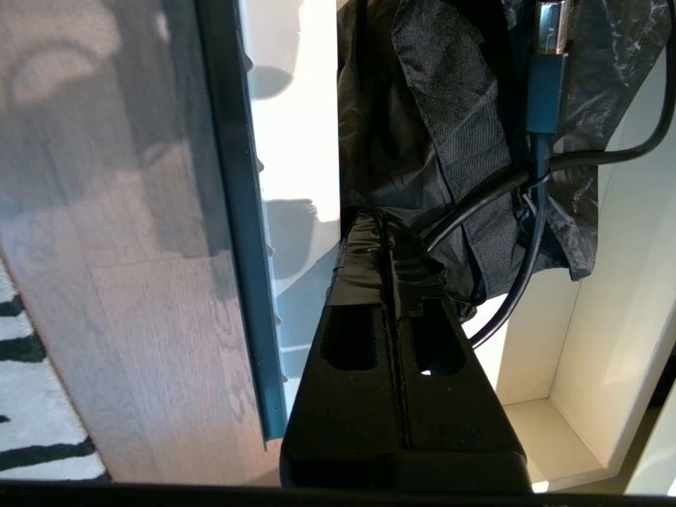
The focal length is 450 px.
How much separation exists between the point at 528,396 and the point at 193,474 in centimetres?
59.7

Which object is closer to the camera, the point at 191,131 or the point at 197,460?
the point at 191,131

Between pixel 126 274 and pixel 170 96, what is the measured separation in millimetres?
221

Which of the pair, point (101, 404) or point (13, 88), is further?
point (101, 404)

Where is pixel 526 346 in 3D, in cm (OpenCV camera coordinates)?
(13.7, 6.8, 33.2)

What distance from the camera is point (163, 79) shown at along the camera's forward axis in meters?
0.455

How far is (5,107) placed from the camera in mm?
436

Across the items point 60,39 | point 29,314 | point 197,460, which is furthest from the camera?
point 197,460

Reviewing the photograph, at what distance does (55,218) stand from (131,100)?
16.0 centimetres

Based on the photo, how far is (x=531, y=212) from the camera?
16.2cm

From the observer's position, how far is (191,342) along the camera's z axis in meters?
0.617

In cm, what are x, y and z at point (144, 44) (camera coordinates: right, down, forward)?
(-18.8, -20.2, 43.6)

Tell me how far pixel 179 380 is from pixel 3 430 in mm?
237

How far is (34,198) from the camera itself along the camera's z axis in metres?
0.481

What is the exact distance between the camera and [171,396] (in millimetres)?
655

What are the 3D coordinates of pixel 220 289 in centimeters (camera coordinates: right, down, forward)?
(-15.3, 4.6, 58.7)

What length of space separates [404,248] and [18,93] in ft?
1.563

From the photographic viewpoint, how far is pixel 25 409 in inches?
23.55

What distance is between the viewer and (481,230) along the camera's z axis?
0.538ft

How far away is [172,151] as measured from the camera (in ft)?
1.608

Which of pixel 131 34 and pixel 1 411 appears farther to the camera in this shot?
pixel 1 411

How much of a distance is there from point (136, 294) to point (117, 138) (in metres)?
0.196

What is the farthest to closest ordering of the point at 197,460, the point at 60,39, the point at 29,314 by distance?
1. the point at 197,460
2. the point at 29,314
3. the point at 60,39
